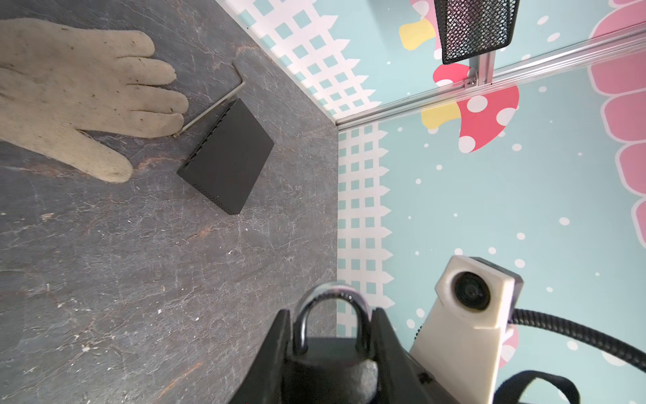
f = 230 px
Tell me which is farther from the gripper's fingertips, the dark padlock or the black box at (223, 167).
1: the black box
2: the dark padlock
1

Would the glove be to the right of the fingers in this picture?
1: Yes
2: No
2

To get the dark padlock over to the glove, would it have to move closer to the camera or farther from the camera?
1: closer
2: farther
2

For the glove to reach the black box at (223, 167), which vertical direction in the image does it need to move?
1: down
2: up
1

